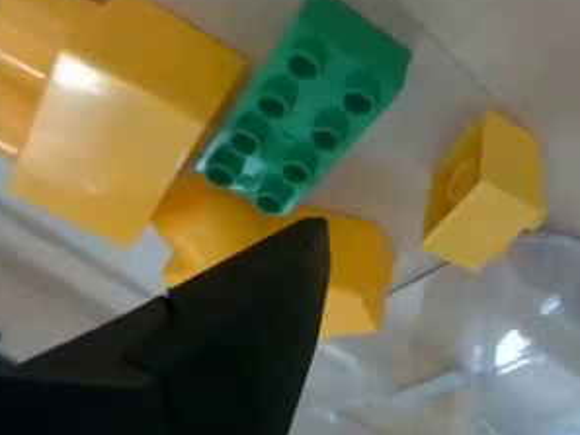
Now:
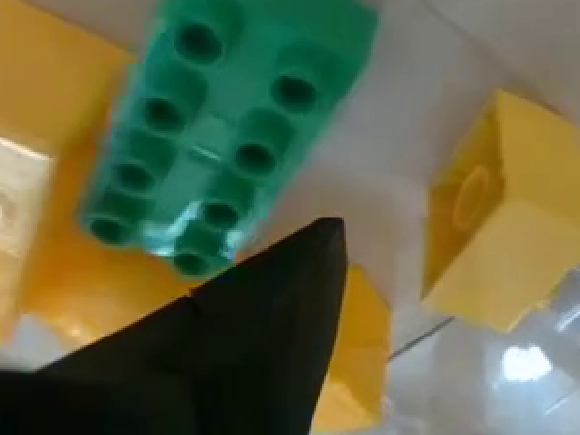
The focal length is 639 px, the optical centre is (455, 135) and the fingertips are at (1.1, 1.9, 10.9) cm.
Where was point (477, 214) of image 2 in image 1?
[463, 191]
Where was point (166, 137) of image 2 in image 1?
[270, 121]
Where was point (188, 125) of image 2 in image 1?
[286, 115]
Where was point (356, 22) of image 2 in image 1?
[398, 59]
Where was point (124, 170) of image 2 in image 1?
[239, 138]
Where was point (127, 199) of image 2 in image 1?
[236, 157]
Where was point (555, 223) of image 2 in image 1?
[512, 201]
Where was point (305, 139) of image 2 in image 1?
[358, 131]
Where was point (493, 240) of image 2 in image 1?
[469, 209]
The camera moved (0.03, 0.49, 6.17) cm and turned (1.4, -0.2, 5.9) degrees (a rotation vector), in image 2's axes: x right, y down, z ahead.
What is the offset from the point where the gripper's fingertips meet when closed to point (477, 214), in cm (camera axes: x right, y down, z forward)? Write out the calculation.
Same point in image 1: (463, 191)
Lens distortion: small
With the camera's turn undone = (463, 191) rotated by (-1.4, 0.2, -5.9) degrees = (472, 206)
Parallax in y = 206 - 214 = -8 px, too small to triangulate
Depth: about 11.4 cm
Right of the camera = (x - centre x) * depth / focal length = (477 - 455) * 11.4 / 639 = 0.4 cm
Down from the camera = (y - centre y) * depth / focal length = (214 - 135) * 11.4 / 639 = 1.4 cm
From the fingertips = (right, down, depth) - fingertips = (0.4, 1.4, 11.4) - (1.1, 1.9, 10.9) = (-0.7, -0.5, 0.5) cm
Is that point where the fingertips would close? maybe
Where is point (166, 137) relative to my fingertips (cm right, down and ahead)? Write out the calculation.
Same point in image 1: (270, 121)
Lens distortion: small
With the camera's turn undone = (270, 121) rotated by (-1.4, 0.2, -5.9) degrees = (273, 156)
Parallax in x = 273 - 166 = 107 px
Pixels from centre = 273 - 455 = -182 px
Depth = (focal length * move right - pixels from centre * move ahead) / parallax = (639 * 0.03 - (-182) * 6.17) / 107 = (19.17 - (-1122.94)) / 107 = 1142.11 / 107 = 10.7 cm
Right of the camera = (x - centre x) * depth / focal length = (166 - 455) * 10.7 / 639 = -4.8 cm
Down from the camera = (y - centre y) * depth / focal length = (137 - 135) * 10.7 / 639 = 0.0 cm
From the fingertips = (right, down, depth) - fingertips = (-4.8, 0.0, 10.7) - (1.1, 1.9, 10.9) = (-5.9, -1.9, -0.2) cm
Is that point where the fingertips would close? no
